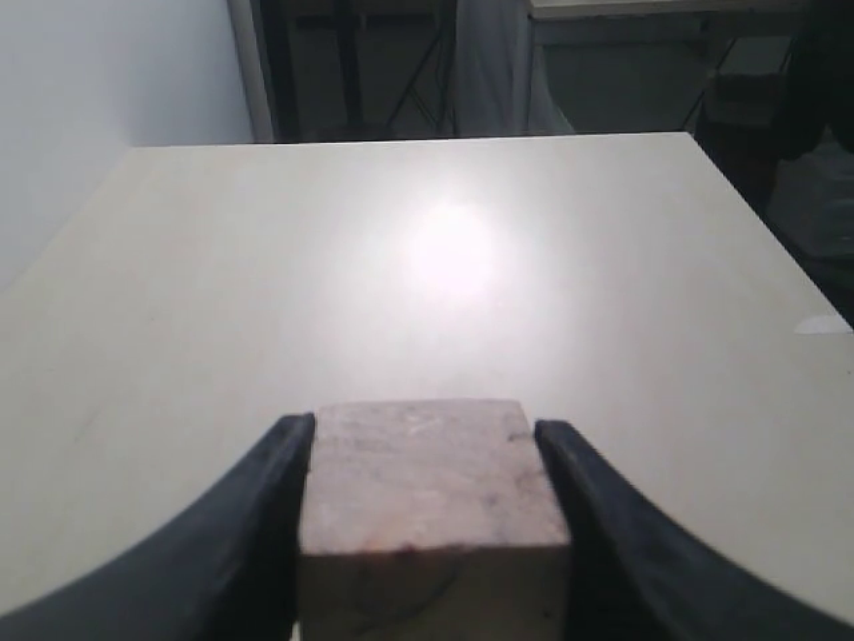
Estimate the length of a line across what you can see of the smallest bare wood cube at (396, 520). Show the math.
Actual size ≈ 3.5 cm
Edges: (302, 520), (563, 520)
Size in the image = 563 - 302 = 261 px
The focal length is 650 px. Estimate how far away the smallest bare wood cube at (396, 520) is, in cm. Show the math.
Distance from the camera = focal length * actual size / size in the image = 650 * 3.5 / 261 = 8.7 cm
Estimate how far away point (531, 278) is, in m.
0.574
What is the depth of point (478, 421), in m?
0.112
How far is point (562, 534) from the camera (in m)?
0.086
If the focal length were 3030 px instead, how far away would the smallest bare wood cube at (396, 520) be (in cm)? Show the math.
Distance from the camera = focal length * actual size / size in the image = 3030 * 3.5 / 261 = 40.6 cm
